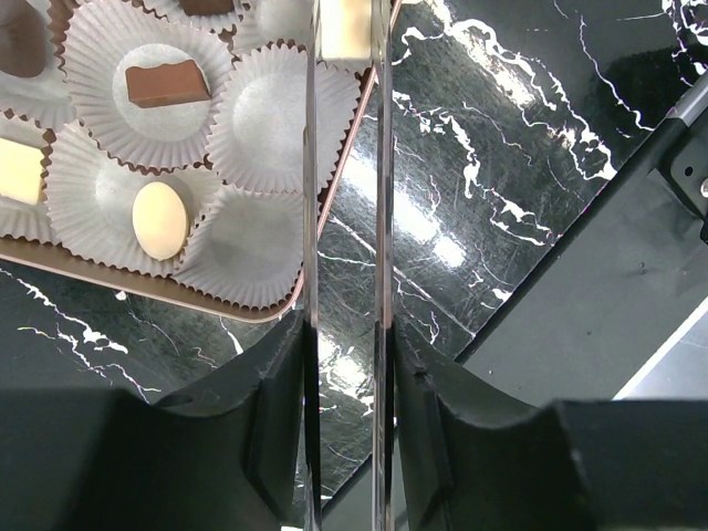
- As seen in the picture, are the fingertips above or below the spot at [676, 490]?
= above
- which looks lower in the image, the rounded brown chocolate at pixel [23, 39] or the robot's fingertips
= the robot's fingertips
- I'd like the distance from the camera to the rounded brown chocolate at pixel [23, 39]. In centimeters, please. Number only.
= 19.3
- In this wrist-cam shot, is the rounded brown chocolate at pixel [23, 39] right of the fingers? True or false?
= false
